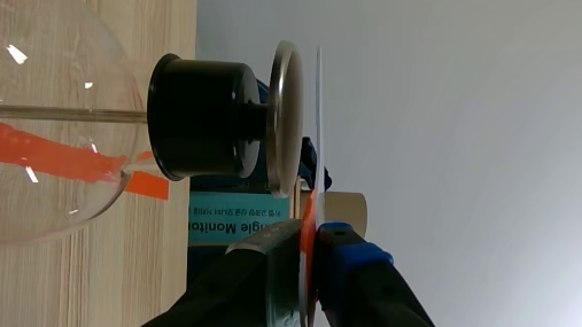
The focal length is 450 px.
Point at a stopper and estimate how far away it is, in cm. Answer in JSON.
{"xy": [206, 116], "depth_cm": 12.5}
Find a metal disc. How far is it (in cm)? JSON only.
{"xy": [286, 115], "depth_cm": 13.1}
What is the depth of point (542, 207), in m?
1.159
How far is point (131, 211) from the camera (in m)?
0.361
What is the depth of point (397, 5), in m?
0.829
